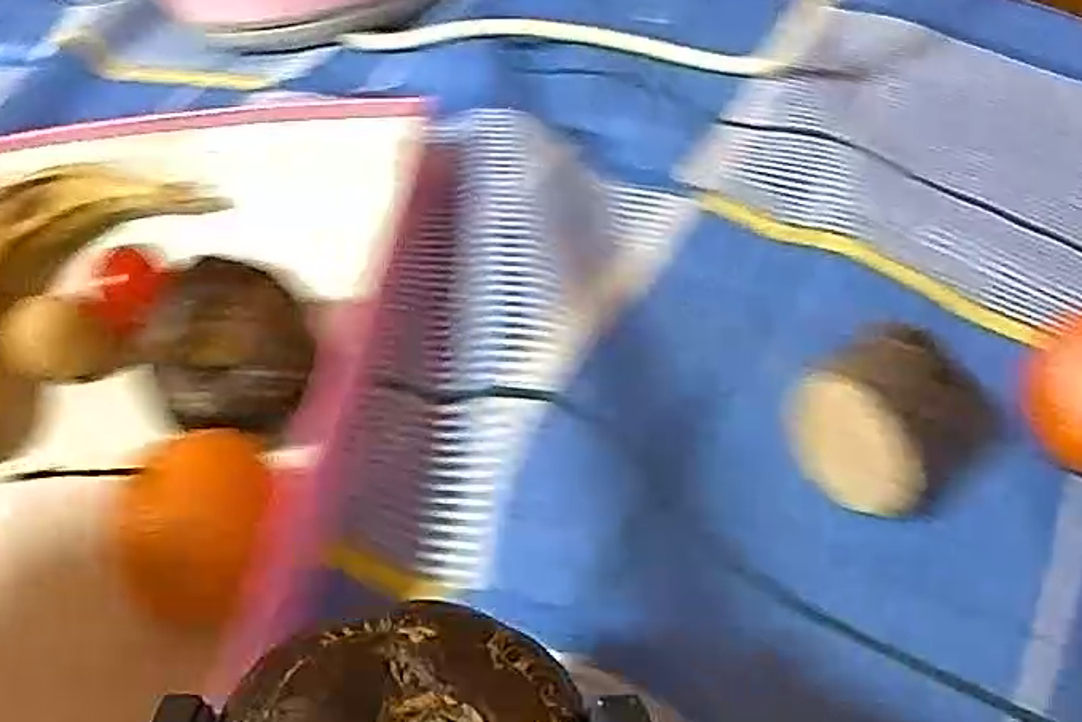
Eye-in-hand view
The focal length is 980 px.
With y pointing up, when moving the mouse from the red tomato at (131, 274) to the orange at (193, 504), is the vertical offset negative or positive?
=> negative
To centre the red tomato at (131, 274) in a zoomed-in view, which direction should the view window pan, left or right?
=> left
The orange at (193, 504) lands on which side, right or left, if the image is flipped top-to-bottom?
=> left
